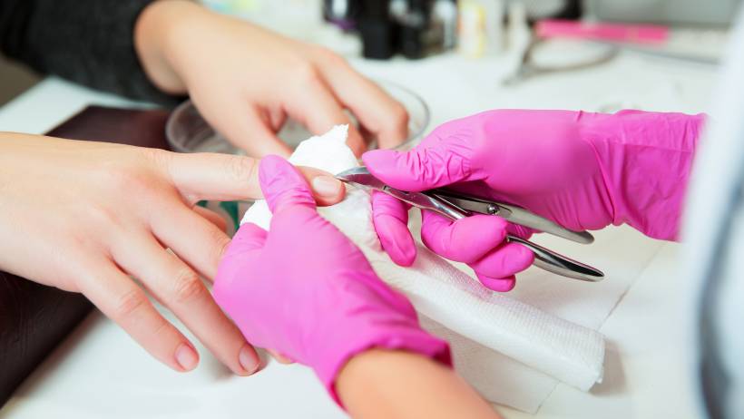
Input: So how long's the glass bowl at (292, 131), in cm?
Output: around 14.8cm
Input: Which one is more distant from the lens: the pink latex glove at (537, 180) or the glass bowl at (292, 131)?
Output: the glass bowl
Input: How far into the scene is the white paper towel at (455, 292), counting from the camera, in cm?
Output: around 39.4cm
